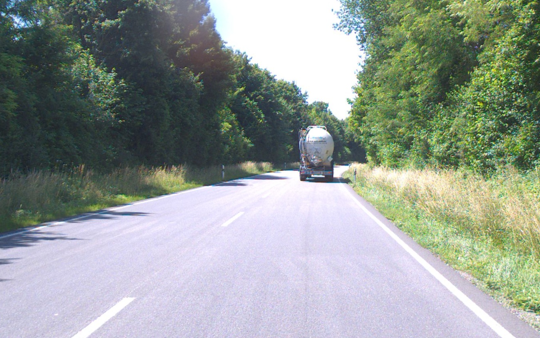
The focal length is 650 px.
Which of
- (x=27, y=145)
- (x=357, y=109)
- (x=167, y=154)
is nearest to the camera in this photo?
(x=27, y=145)

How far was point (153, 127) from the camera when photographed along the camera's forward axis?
142 ft

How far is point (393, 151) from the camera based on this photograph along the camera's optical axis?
44.9m

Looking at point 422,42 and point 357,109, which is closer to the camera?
point 422,42

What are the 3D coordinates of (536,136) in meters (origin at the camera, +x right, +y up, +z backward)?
(7.55, 0.86, -17.85)

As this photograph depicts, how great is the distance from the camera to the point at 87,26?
41.6 metres

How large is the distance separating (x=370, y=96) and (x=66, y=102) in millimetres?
32610

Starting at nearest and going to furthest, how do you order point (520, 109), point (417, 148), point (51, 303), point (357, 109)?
point (51, 303) < point (520, 109) < point (417, 148) < point (357, 109)

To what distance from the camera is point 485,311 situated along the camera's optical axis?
660 centimetres

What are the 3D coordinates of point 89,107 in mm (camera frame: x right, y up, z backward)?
(-8204, 2691, -30307)

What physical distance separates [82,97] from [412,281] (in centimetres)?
2879

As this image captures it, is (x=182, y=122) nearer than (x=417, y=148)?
No

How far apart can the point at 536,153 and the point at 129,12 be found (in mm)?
27376

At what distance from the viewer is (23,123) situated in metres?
28.0

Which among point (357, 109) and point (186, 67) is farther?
point (357, 109)

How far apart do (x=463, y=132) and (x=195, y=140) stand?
103 ft

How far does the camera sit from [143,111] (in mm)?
42653

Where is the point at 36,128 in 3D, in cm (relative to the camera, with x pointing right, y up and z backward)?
(-1001, 167, -2870)

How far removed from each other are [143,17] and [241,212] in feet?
78.1

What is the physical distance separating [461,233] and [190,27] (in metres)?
44.0

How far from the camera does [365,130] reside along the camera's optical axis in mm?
60065

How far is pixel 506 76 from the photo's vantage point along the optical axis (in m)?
19.8

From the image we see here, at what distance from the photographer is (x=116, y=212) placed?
18912mm
